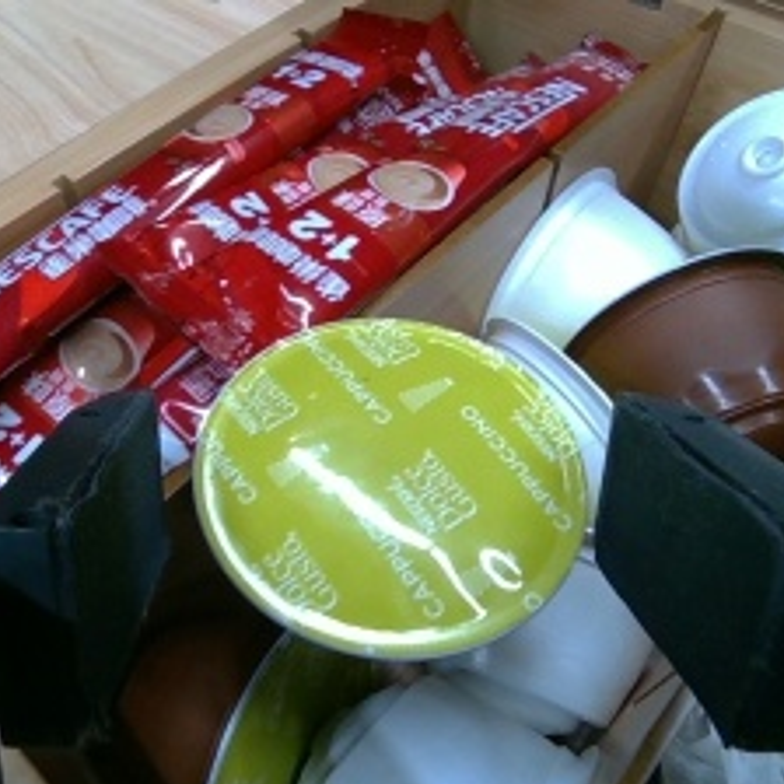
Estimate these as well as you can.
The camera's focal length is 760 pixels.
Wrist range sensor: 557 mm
- Could you tell me the width of the green-lidded capsule at (390, 484)? (in cm)
- about 4.6 cm
- What's the z-distance of the green-lidded capsule at (390, 484) from the camera? (in cm)
- about 8.7 cm
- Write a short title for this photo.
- Coffee Supplies in a Wooden Organiser
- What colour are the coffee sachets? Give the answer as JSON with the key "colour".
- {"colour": "red"}
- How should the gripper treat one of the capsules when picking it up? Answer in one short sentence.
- Hold it gently by its sides so the foil lid isn't punctured or the body crushed.
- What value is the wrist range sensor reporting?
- 557 mm
- How much is the distance from the green-lidded capsule at (390, 484) to the red sachets at (278, 194)? (in cm)
- about 7.9 cm
